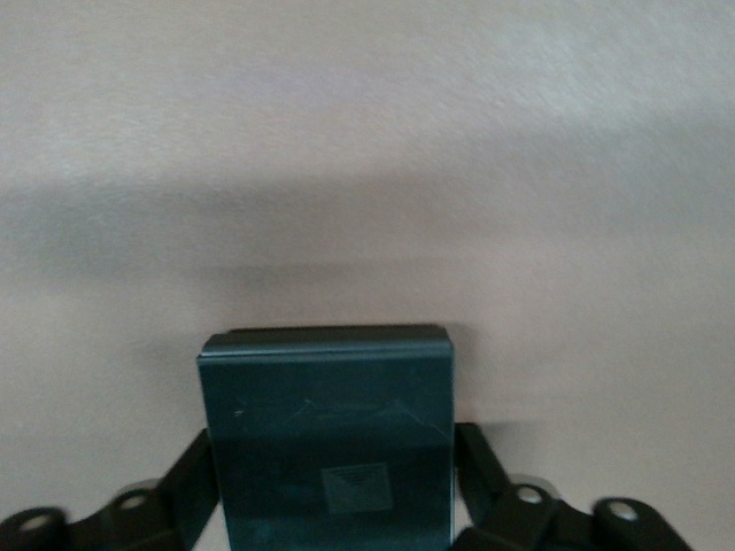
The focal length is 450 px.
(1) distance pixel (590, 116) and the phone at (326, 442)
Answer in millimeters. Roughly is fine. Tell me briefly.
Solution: Best guess: 113 mm.
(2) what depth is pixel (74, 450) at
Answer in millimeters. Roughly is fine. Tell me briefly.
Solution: About 145 mm from the camera.
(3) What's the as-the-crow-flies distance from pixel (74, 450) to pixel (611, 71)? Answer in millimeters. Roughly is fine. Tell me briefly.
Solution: Around 196 mm.
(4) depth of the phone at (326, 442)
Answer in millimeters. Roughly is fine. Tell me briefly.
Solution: Around 124 mm.
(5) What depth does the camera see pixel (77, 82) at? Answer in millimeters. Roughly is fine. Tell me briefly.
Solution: 117 mm.
